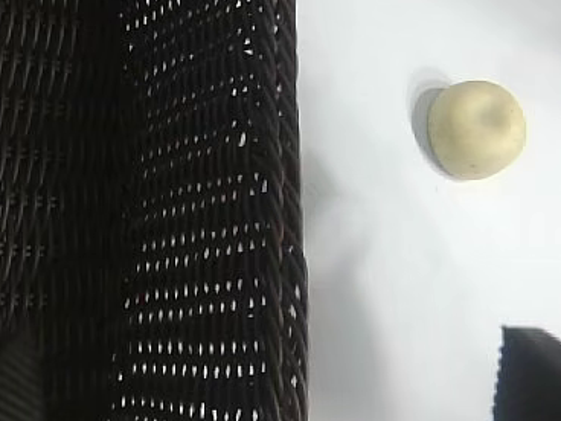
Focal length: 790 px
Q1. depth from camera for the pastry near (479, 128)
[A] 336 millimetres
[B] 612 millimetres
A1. [B] 612 millimetres

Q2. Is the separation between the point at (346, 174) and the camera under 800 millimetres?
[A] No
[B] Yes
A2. [B] Yes

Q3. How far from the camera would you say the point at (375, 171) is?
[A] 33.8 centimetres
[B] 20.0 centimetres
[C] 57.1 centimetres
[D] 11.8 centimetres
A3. [C] 57.1 centimetres

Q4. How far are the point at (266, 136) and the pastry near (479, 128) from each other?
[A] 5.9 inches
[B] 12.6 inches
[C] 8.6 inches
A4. [B] 12.6 inches

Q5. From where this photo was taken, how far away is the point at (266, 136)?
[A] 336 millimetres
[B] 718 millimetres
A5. [A] 336 millimetres

